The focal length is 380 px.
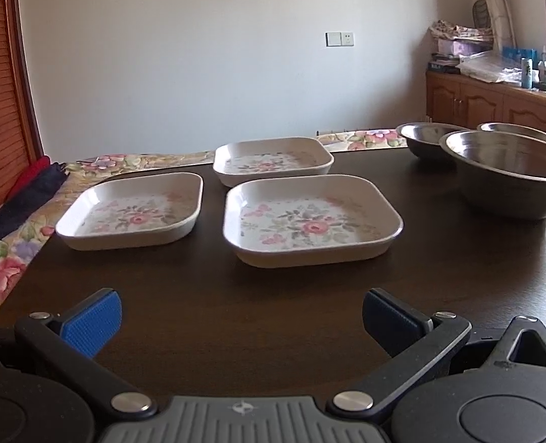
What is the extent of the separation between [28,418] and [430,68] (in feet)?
8.321

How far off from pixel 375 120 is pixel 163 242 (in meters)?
2.196

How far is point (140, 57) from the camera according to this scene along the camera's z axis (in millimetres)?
1929

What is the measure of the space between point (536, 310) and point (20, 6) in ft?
8.580

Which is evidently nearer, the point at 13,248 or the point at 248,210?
the point at 248,210

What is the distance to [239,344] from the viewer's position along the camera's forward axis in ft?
0.729

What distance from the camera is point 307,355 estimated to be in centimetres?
21.0

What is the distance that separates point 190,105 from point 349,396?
2.210 metres

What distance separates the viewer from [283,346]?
218 mm

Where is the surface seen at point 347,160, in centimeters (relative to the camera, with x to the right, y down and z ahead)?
(10.5, -8.5, 51.9)

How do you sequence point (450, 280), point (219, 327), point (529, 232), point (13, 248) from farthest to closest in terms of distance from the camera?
point (13, 248), point (529, 232), point (450, 280), point (219, 327)

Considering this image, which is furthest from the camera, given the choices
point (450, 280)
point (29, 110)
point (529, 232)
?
point (29, 110)

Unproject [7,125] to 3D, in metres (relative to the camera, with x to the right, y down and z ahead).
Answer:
(-0.856, -0.306, 0.973)

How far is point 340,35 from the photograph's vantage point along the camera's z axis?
203.2 centimetres

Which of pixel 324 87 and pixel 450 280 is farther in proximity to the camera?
pixel 324 87

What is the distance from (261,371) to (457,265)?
18.0 centimetres

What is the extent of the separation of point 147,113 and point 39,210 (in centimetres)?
133.6

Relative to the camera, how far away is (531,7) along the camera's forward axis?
1.470m

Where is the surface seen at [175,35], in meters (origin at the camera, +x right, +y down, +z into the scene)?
(-0.543, -1.062, 1.908)

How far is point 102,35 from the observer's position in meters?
1.830

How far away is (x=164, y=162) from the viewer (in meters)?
1.416

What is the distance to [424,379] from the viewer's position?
0.073 meters

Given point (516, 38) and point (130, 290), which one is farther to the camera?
point (516, 38)
